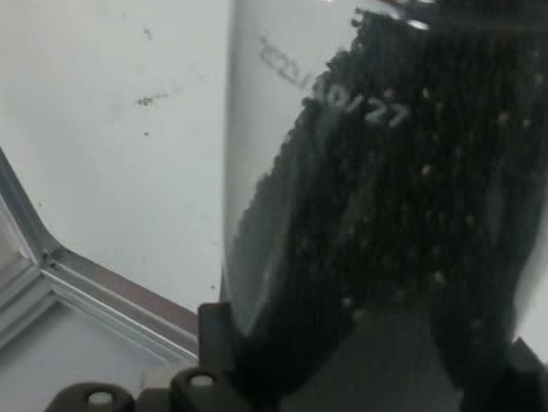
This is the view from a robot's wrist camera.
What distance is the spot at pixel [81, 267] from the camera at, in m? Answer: 1.028
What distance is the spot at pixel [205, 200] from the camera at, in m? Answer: 0.555
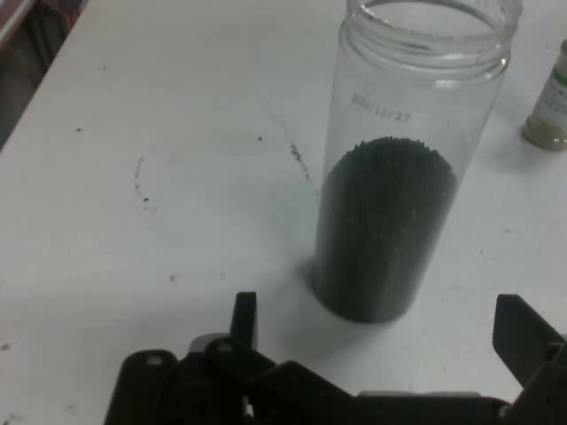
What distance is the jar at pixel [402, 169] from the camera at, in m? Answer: 0.217
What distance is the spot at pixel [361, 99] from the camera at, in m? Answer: 0.202
